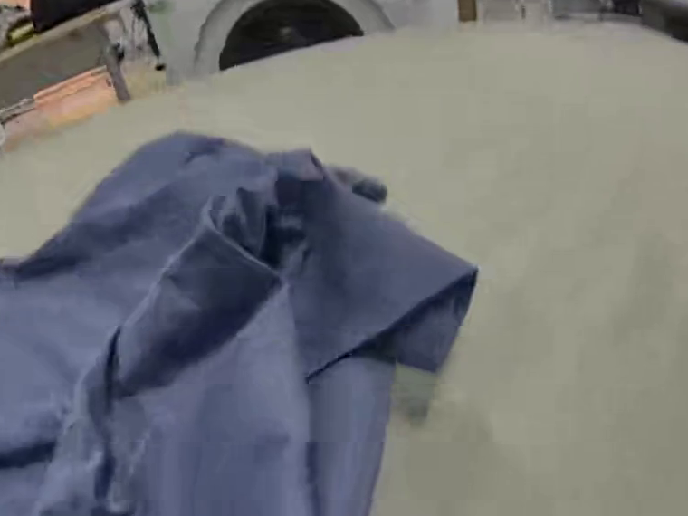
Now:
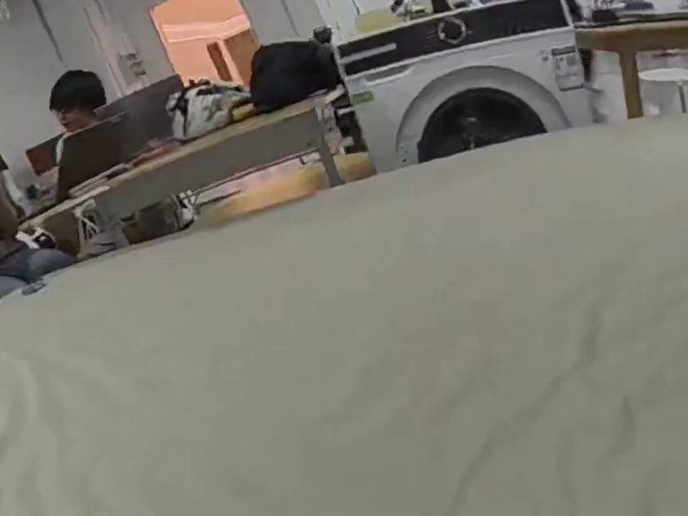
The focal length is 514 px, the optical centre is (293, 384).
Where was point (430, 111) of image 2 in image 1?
[235, 19]
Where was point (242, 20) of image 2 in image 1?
out of view
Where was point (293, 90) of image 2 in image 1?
[78, 4]
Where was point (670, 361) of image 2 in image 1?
[487, 323]
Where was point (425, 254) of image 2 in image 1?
hidden
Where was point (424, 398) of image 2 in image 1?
hidden
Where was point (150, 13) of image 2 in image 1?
out of view
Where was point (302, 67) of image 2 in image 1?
out of view
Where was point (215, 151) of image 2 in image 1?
out of view
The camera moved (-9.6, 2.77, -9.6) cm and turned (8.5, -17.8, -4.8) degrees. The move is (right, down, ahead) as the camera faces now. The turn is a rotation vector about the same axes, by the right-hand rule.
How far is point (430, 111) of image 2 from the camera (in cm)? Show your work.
In image 1: (235, 19)
Lens distortion: too large to triangulate
Depth ~ 113.5 cm
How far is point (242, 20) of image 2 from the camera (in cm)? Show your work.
In image 1: out of view, so can't triangulate
Depth ~ 513.9 cm
